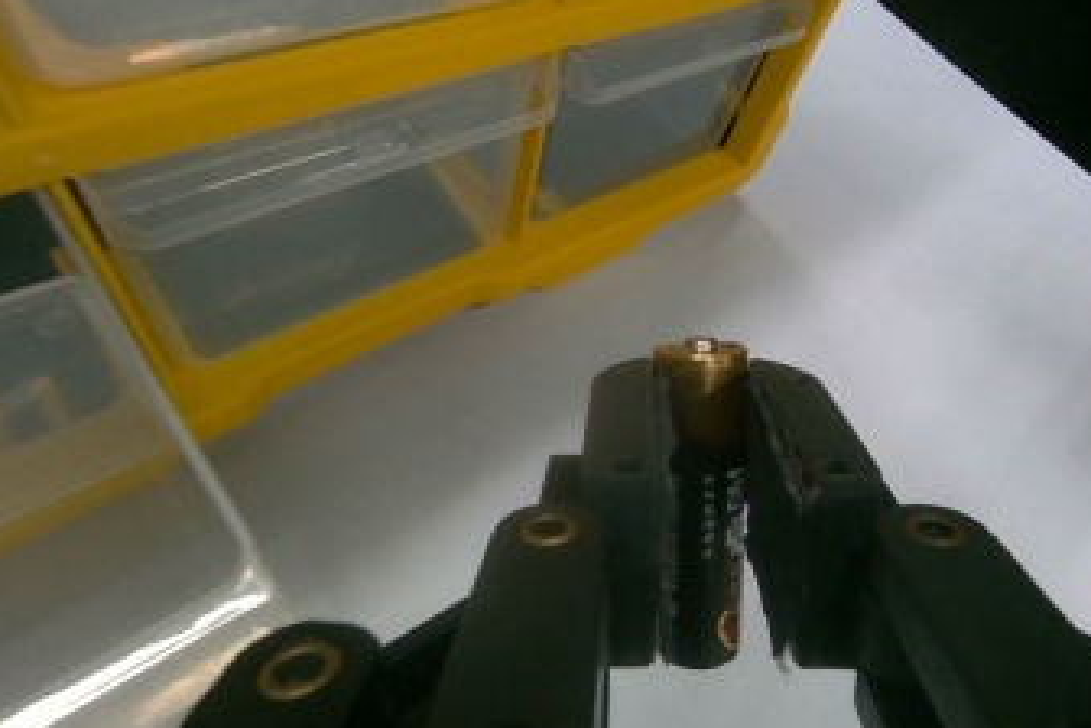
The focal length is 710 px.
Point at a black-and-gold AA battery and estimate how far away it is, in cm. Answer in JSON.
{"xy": [702, 365], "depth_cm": 9.0}
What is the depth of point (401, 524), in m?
0.223
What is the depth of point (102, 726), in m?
0.177
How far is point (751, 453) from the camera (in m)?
0.088
